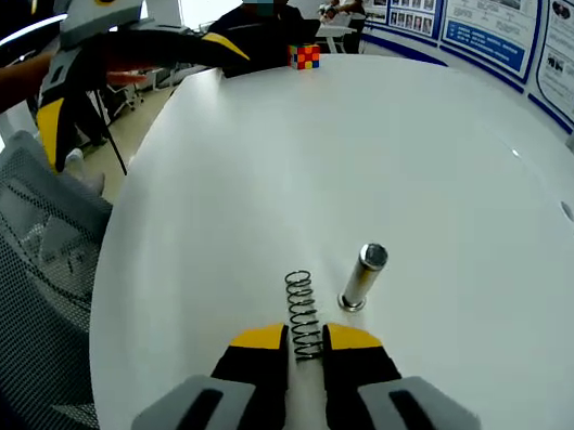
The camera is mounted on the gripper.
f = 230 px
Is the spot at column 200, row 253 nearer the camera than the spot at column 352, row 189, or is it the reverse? the spot at column 200, row 253
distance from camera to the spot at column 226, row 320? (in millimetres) roughly 126 millimeters
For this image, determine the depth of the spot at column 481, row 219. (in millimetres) roughly 152 millimeters
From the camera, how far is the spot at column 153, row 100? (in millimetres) roughly 2907 millimeters
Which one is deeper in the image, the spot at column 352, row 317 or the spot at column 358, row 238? the spot at column 358, row 238
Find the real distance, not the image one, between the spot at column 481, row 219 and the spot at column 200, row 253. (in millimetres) roughly 240 millimeters
